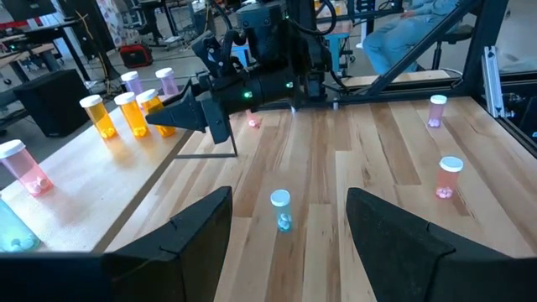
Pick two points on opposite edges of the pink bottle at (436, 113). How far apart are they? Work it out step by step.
Real size ≈ 6.5 cm
Edge pixels: (435, 126), (439, 95)
Size in the image = √((439 − 435)² + (126 − 95)²) = 31 px
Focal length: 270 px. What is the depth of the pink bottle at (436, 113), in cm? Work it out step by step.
Distance = focal length × real size ÷ size in the image = 270 × 6.5 ÷ 31 = 56.6 cm
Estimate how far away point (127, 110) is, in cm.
36.8
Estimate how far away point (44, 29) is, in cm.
341.2
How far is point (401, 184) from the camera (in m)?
0.44
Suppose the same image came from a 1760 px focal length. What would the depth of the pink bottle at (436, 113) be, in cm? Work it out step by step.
Distance = focal length × real size ÷ size in the image = 1760 × 6.5 ÷ 31 = 369.0 cm
